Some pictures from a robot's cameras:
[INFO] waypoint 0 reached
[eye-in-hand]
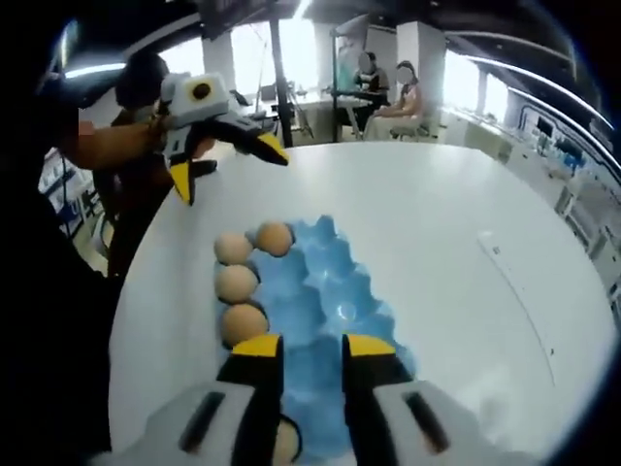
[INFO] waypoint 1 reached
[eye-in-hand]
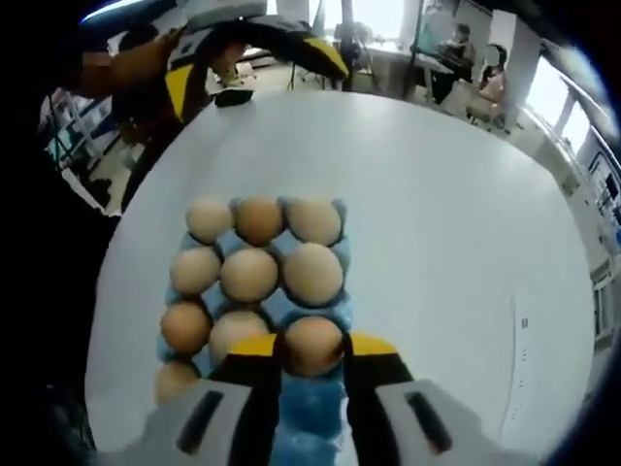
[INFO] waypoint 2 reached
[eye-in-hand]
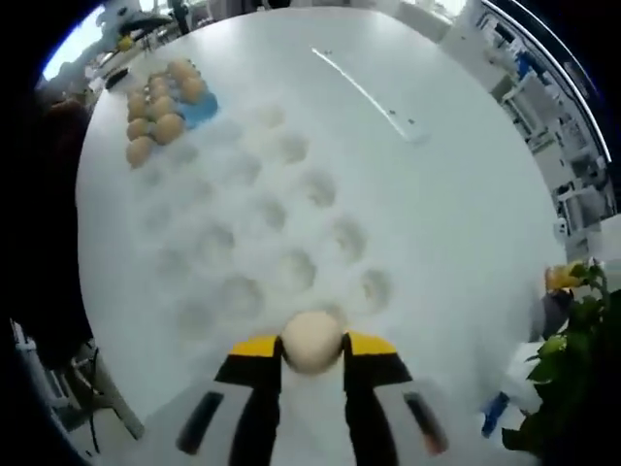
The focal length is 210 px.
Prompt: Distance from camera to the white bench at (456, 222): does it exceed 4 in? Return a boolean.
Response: true

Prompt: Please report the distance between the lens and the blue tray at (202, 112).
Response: 7.5 in

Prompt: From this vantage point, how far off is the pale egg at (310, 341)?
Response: 3.9 in

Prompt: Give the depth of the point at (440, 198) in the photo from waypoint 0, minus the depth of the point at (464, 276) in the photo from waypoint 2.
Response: 4.9 in

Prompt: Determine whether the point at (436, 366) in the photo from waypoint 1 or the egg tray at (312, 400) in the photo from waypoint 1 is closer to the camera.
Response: the egg tray at (312, 400) in the photo from waypoint 1

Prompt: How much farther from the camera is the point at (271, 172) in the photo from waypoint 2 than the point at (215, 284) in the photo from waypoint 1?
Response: 2.3 in

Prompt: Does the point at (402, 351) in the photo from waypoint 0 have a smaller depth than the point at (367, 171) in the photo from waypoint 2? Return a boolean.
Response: true

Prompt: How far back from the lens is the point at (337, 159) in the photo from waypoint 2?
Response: 8.6 in

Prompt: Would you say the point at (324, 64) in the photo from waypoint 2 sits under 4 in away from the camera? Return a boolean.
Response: false

